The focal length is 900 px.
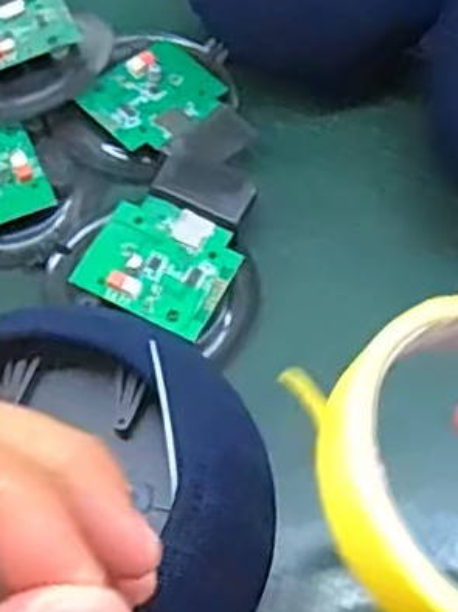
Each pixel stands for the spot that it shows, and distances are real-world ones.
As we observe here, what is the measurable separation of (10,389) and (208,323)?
111 mm

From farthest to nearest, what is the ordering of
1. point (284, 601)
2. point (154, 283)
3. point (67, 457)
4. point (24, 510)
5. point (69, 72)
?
point (69, 72), point (154, 283), point (284, 601), point (67, 457), point (24, 510)

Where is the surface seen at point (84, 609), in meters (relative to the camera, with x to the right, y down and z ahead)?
(-0.024, 0.050, 0.146)

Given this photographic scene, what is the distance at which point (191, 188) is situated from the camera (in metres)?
0.396

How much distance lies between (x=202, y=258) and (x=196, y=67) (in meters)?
0.109

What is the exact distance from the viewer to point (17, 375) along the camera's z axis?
28.9cm

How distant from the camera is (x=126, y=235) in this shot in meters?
0.390

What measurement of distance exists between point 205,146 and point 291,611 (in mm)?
201

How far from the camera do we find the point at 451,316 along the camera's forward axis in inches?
8.84

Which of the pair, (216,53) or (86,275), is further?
(216,53)

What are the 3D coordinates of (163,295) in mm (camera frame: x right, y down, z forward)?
(-27, -4, 377)

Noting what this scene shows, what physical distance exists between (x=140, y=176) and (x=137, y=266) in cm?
6.2

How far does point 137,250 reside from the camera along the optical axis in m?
0.387

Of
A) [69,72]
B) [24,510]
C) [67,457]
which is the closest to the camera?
[24,510]

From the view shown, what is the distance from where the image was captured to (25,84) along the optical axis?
42.7cm

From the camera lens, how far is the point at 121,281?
37.6 centimetres

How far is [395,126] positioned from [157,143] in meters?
0.113

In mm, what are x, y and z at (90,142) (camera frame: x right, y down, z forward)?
(-65, -77, 424)

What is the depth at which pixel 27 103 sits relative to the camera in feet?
1.396

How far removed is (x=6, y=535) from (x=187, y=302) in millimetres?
238

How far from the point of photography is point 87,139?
424mm

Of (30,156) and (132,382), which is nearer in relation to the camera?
(132,382)

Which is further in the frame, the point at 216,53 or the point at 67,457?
the point at 216,53
